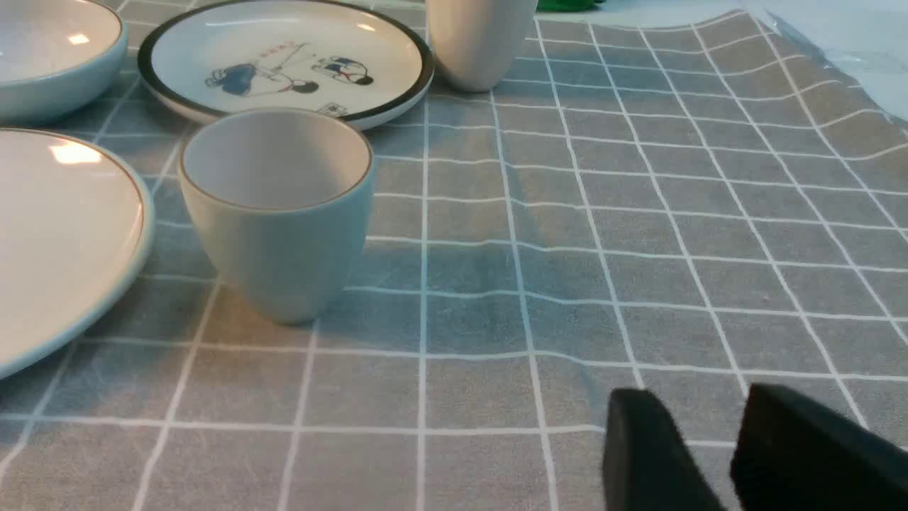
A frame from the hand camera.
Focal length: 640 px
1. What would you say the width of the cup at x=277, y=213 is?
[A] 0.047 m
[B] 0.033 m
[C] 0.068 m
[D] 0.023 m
C
